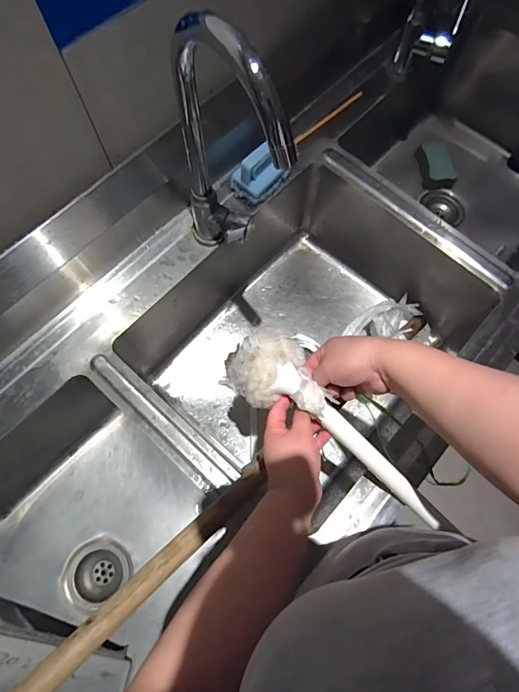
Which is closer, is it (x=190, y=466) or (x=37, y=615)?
(x=190, y=466)

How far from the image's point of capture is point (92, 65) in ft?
1.485

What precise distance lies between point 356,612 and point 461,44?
3.744 ft

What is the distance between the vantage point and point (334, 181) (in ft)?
2.396

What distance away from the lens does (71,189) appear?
0.517 m

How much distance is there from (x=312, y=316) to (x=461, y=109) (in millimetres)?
659

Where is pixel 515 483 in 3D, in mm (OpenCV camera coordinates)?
(197, 106, 292)

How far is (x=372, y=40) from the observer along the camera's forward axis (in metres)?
0.815

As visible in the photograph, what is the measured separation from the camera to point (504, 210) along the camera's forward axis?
99.5 centimetres

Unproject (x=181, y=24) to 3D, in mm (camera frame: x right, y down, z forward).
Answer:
(-70, -291, 366)

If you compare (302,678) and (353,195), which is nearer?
(302,678)

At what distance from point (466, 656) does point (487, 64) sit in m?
1.134

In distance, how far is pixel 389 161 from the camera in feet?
3.159

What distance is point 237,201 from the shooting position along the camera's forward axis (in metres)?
0.688

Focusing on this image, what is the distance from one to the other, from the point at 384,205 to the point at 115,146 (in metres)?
0.443

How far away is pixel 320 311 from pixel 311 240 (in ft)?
0.547

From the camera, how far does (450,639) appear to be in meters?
0.189

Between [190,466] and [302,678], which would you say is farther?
[190,466]

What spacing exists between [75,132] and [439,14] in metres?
0.787

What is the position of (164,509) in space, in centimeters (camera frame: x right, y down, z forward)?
(-18.1, 31.2, 73.6)

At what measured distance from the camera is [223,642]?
30.0cm

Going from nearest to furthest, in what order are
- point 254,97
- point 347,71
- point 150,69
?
point 254,97, point 150,69, point 347,71

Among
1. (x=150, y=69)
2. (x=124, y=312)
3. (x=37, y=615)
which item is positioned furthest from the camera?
(x=37, y=615)
